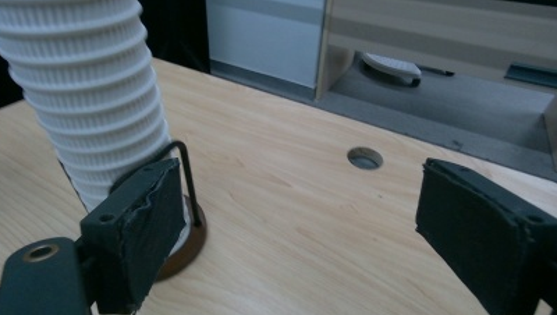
extra camera distance the spot at pixel (298, 215) compared to the spot at pixel (117, 166) - 5.7 inches
the cups near (91, 92) camera range - 6.7 inches
the spot at pixel (517, 85) behind the spot at pixel (240, 236) (depth) - 36.3 inches
